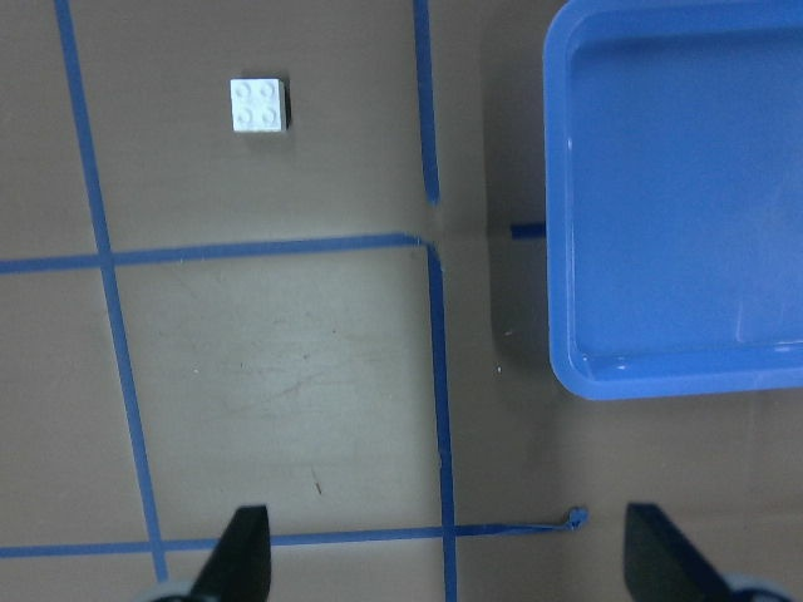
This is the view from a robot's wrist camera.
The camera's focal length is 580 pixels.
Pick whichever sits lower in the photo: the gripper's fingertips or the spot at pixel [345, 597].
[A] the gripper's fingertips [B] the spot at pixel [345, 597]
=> B
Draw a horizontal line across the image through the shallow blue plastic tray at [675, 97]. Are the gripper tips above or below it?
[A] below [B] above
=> A
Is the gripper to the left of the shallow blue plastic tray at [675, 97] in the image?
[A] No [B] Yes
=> B
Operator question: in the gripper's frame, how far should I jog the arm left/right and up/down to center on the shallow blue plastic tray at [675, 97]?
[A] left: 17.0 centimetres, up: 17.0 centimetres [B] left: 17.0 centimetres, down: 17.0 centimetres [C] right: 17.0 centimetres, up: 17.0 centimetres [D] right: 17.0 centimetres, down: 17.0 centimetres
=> C
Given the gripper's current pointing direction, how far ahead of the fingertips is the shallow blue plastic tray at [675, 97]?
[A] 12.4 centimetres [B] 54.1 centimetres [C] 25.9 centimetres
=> C
